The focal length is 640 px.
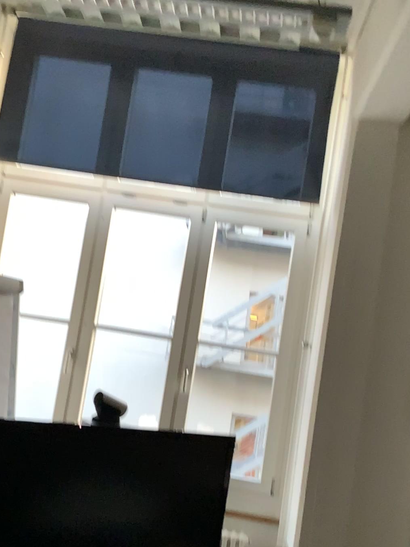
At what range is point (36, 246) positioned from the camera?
453cm

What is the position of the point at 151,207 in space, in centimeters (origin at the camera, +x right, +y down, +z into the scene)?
(-31, -39, 380)

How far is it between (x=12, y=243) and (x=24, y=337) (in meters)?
1.15

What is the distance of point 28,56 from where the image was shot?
13.2 ft

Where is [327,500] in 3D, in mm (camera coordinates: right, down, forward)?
(581, 1080, 3017)

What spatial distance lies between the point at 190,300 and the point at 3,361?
4.09 ft

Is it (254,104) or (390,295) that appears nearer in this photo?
(390,295)

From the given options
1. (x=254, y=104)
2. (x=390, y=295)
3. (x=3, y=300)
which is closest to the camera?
(x=3, y=300)

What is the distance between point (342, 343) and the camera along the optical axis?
3.13 meters

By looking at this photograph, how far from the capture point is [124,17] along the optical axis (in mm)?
2491

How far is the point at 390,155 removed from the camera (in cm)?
325

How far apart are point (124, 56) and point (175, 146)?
72 cm

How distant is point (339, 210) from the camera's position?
10.9 feet

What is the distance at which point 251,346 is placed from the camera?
371cm

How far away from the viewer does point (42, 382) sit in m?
3.64

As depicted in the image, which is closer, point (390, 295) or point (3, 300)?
point (3, 300)

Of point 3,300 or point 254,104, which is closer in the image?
point 3,300

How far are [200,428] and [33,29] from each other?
2563 mm

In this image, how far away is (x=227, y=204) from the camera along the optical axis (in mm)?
3674

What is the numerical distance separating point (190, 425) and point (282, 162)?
5.17 ft

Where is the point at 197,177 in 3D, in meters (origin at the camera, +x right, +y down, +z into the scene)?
(-0.04, -0.53, 3.60)

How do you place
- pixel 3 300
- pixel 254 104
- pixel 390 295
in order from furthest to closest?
pixel 254 104 → pixel 390 295 → pixel 3 300

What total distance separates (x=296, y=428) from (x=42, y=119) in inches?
92.6
